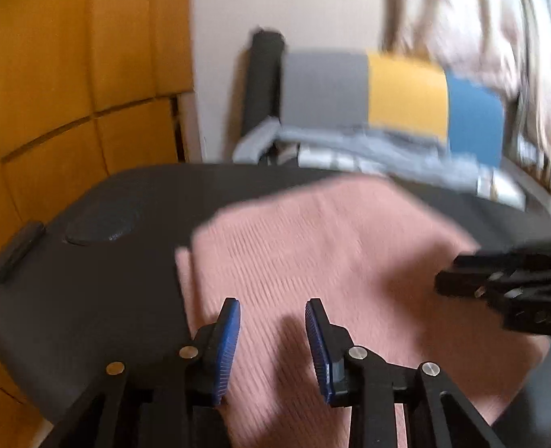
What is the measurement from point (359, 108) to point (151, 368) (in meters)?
1.099

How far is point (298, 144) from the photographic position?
89.2 centimetres

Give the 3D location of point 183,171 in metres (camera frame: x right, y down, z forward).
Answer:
(-0.208, -0.122, 0.535)

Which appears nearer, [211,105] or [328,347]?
[328,347]

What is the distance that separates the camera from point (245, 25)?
1.003 metres

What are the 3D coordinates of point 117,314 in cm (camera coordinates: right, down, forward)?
(-17.1, 9.5, 21.9)

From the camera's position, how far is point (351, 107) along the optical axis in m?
0.946

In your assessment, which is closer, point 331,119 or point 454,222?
point 454,222

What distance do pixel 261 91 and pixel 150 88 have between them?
500 mm

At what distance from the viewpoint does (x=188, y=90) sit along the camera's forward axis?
3.657 feet

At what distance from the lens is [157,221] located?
0.364 metres

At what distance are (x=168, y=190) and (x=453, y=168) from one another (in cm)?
95.3

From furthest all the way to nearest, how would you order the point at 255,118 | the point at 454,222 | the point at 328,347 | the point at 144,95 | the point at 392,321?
the point at 255,118, the point at 144,95, the point at 454,222, the point at 392,321, the point at 328,347

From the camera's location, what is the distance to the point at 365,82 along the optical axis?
89.2cm

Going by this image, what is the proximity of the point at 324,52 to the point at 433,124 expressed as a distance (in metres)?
0.566

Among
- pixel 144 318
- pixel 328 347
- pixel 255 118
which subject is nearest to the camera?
pixel 328 347

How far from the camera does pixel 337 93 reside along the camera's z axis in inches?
36.95

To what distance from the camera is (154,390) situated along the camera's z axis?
59 millimetres

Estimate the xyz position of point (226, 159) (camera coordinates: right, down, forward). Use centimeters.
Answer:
(-29.0, -38.5, 144.3)

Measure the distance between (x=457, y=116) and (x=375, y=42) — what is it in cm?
53.9

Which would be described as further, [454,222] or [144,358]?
[454,222]

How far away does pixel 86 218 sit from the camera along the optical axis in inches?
14.93

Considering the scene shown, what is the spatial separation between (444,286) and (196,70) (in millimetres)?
1485
